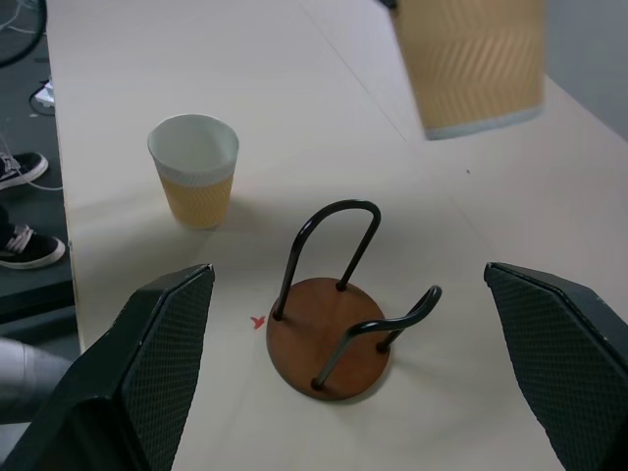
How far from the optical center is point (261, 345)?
1.030 feet

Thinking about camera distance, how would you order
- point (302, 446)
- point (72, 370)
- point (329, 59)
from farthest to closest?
1. point (329, 59)
2. point (302, 446)
3. point (72, 370)

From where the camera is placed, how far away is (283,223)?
1.280 feet

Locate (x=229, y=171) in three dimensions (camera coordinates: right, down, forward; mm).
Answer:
(-67, -54, 319)

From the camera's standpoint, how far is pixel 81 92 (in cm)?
45.5

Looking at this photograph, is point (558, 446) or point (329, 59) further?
point (329, 59)

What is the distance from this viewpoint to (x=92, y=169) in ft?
1.279

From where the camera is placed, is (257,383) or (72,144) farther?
(72,144)

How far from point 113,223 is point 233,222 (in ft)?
0.359

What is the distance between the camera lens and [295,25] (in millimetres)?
636

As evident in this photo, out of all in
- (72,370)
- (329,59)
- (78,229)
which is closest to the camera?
(72,370)

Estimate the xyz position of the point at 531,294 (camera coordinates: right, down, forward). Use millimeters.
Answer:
(47, 13, 82)

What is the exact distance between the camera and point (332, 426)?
0.289 metres

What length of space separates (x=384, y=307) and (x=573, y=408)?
0.288 meters

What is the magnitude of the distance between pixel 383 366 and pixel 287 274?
121 mm

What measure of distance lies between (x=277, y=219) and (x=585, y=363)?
337mm

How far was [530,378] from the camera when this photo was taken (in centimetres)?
8.3

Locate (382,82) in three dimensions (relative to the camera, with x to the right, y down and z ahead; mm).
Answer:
(109, -232, 584)

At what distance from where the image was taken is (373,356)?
319mm

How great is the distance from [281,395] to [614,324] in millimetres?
263

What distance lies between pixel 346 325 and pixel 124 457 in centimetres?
27.8

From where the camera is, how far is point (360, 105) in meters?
0.538

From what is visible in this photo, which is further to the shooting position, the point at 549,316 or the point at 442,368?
the point at 442,368
